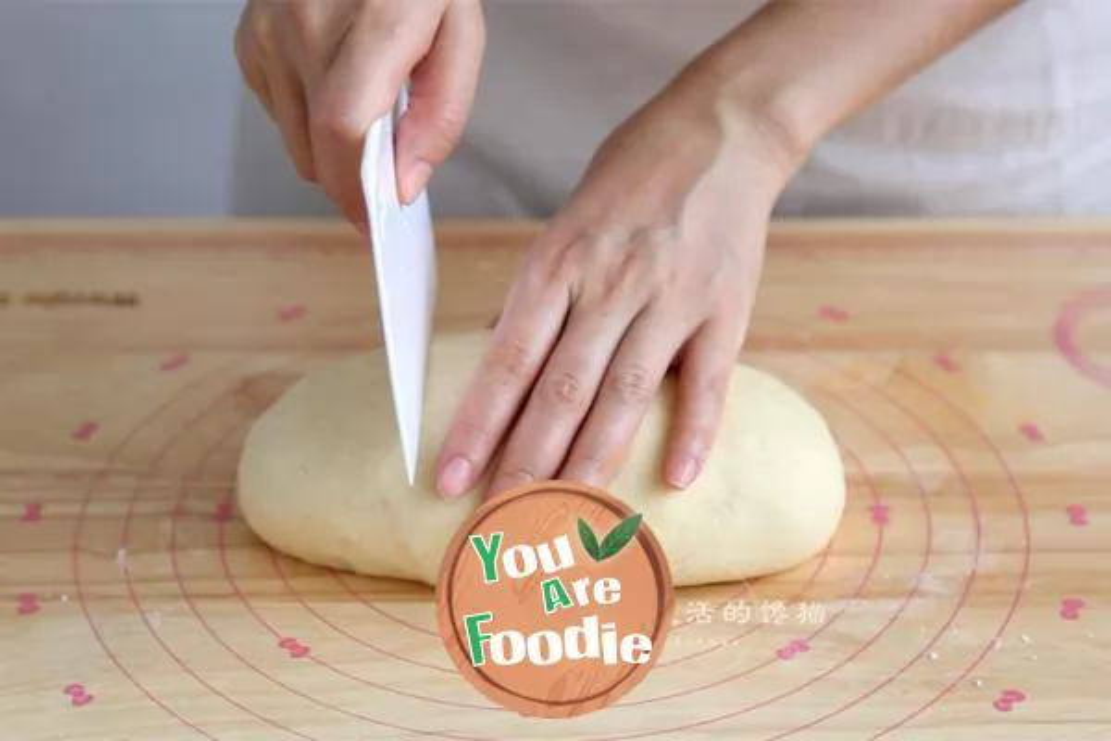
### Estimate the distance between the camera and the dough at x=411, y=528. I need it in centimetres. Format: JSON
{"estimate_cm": 83.3}

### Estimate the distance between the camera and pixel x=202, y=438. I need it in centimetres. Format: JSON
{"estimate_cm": 92.2}

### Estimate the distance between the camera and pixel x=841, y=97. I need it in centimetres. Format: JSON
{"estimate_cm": 91.4}

